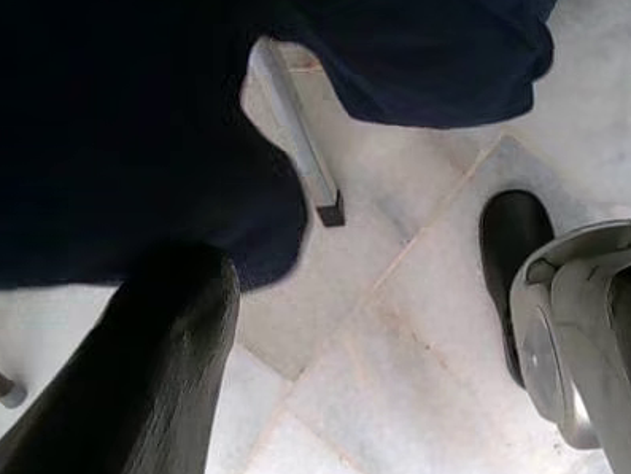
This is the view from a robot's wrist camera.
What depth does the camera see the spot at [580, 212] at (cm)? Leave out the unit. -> 56.6
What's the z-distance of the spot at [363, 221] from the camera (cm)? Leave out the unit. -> 61.3
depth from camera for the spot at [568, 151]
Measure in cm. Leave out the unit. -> 56.5
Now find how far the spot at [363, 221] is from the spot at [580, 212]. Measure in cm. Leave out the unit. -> 20.0
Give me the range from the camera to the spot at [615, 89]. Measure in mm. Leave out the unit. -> 551
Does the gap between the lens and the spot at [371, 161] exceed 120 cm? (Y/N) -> N
